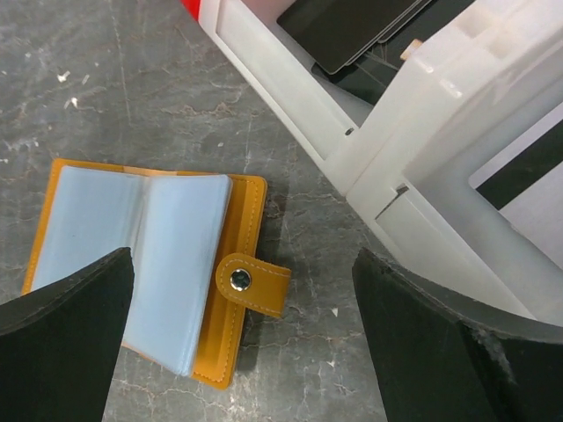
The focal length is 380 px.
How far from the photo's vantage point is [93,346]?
104 millimetres

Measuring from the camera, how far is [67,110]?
25.4cm

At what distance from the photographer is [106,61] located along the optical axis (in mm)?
250

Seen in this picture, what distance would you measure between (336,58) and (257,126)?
5.3 centimetres

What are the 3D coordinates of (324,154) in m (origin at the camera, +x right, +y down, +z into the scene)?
(0.018, -0.024, 0.162)

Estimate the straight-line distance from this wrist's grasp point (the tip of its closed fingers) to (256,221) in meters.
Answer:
0.034

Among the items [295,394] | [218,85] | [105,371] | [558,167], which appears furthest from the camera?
[218,85]

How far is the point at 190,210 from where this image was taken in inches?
7.30

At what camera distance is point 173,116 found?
0.746 feet

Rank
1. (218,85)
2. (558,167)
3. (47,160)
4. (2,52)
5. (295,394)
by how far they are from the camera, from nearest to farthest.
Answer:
(558,167) < (295,394) < (218,85) < (47,160) < (2,52)

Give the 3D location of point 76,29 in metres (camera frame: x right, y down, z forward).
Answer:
(-0.150, -0.133, 0.263)

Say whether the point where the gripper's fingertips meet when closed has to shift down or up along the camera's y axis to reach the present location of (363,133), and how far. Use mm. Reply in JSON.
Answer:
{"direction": "up", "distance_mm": 45}

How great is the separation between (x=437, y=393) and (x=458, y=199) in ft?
0.352

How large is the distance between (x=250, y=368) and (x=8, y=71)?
0.287 m

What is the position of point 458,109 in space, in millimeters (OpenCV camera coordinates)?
(49, -29, 111)

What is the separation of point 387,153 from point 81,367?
0.116 m

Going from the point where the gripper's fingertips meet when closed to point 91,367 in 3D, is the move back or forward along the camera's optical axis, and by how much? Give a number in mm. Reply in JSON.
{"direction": "back", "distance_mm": 45}

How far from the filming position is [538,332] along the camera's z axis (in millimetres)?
73

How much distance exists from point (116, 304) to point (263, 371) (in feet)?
0.308

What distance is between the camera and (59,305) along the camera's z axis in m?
0.085

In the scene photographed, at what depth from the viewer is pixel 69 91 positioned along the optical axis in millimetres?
255

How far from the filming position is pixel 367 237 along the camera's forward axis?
18.6 cm

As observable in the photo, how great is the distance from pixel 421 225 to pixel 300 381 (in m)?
0.098

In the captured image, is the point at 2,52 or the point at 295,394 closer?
the point at 295,394

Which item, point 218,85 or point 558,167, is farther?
point 218,85

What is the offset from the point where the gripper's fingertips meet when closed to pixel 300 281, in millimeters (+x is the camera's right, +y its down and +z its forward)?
(24, 18, 42)
